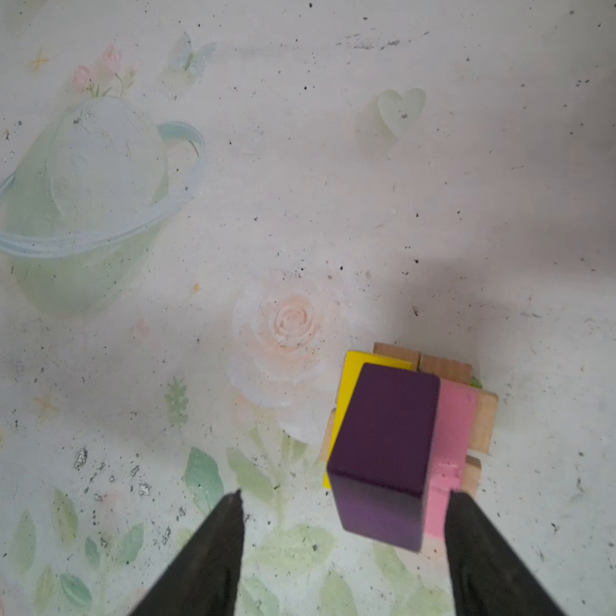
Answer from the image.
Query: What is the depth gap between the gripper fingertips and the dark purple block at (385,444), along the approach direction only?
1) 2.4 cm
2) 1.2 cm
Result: 1) 2.4 cm
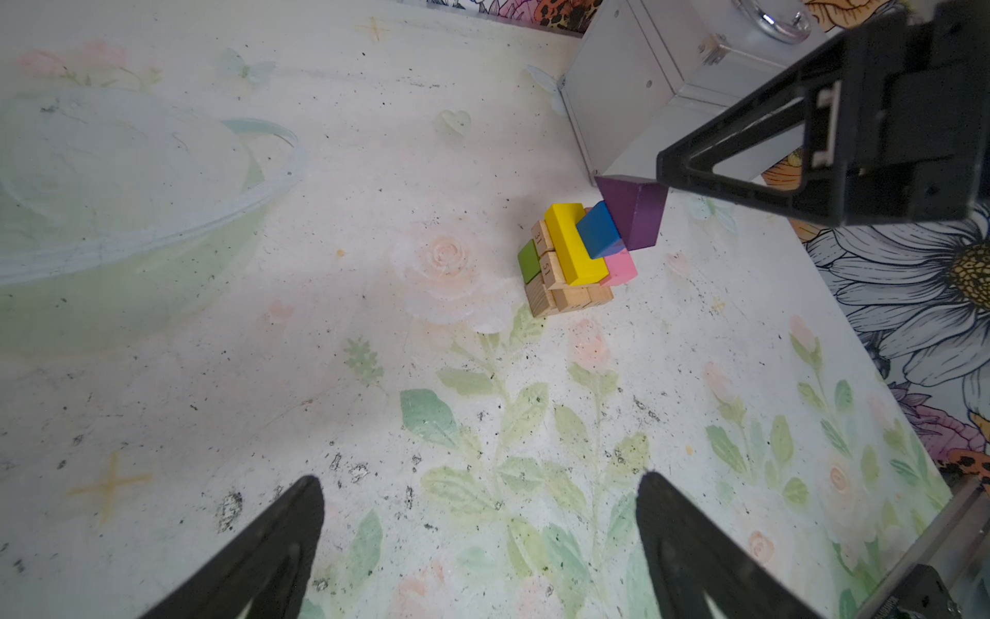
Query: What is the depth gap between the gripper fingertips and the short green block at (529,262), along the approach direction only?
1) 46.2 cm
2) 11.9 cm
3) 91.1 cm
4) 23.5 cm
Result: 4) 23.5 cm
